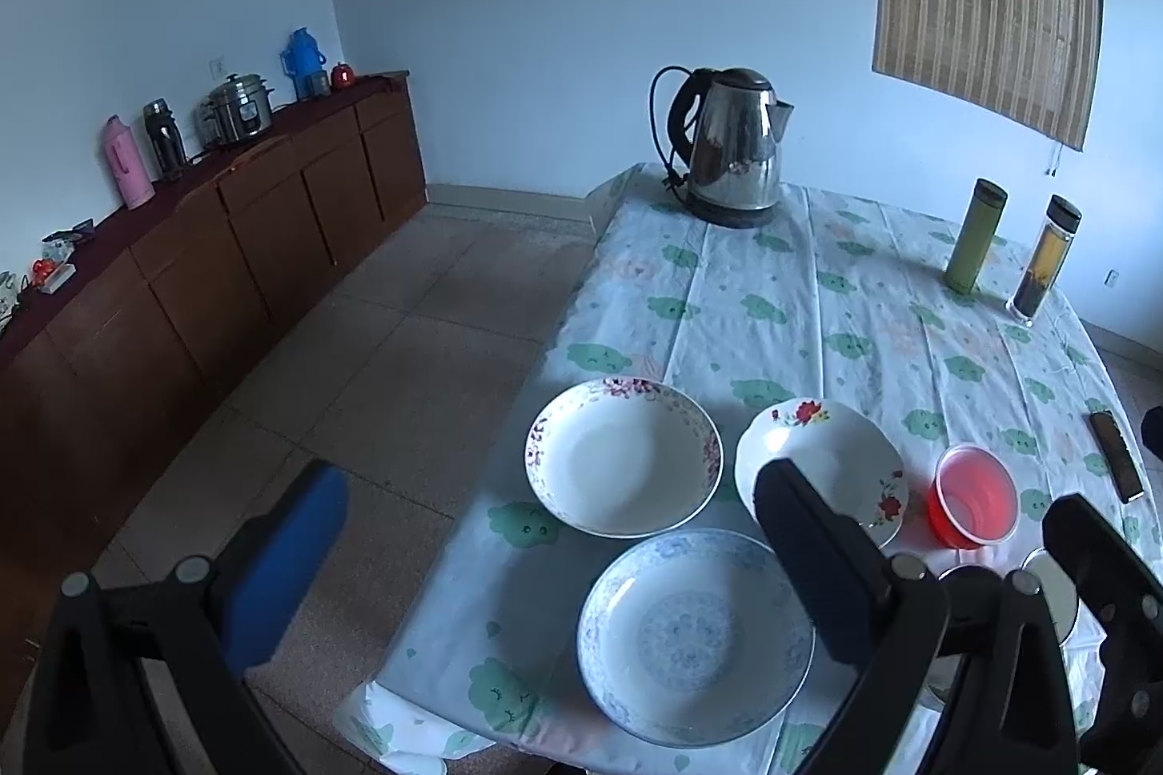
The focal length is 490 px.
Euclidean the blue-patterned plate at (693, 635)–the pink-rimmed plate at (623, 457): 18.0 cm
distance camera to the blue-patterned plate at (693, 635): 30.3 cm
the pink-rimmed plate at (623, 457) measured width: 17.4 cm
